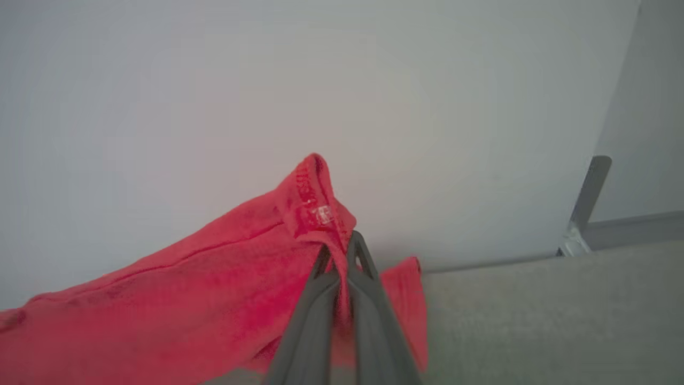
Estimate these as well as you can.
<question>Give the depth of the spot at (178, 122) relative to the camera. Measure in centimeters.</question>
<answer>30.1</answer>
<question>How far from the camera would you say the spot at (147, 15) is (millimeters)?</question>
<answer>225</answer>
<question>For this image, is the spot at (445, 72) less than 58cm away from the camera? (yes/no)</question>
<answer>yes</answer>
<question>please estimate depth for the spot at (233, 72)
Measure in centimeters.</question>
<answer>26.0</answer>
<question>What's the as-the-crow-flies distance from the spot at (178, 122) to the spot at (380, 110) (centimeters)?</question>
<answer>23.0</answer>
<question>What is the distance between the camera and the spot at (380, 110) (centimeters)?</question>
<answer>28.2</answer>
